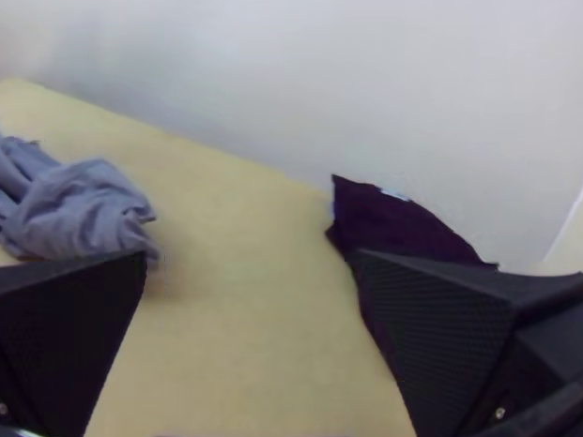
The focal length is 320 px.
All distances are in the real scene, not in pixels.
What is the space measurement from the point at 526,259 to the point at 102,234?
0.85 meters

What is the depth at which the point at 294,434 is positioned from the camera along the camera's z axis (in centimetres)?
21.3

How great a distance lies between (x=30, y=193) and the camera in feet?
0.76

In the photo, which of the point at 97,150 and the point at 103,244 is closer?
the point at 103,244

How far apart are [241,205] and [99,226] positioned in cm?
23.6

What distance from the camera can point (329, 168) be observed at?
2.087ft

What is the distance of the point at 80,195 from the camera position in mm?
253

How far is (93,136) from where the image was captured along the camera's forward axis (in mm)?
484

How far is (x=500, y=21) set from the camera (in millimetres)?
416

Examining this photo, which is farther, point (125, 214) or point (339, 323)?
point (339, 323)

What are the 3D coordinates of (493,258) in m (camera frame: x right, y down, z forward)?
(0.486, 0.110, 0.662)

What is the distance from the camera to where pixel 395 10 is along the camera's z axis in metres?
0.46

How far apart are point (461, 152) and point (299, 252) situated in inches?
15.65

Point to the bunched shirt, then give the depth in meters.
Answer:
[75,210], 0.236 meters

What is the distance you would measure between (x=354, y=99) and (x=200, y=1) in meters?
0.36

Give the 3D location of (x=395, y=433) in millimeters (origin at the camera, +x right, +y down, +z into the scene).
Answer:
(96, 193, 228)

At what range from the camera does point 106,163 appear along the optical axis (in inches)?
11.70
